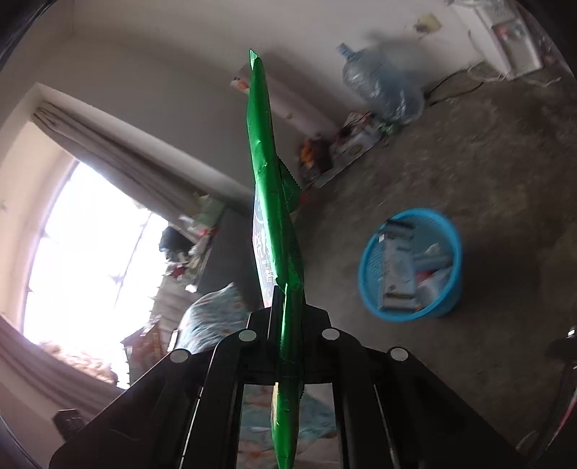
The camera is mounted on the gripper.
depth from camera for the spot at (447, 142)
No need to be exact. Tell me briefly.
About 643 millimeters from the camera.
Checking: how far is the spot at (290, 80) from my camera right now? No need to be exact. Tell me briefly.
Roughly 1124 millimeters from the viewpoint.
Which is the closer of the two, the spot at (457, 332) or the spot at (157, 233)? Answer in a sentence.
The spot at (457, 332) is the nearer one.
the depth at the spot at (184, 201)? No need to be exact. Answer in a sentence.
The camera is 1467 millimeters from the spot at (184, 201).
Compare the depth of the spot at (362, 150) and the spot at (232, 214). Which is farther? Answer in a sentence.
The spot at (232, 214) is deeper.
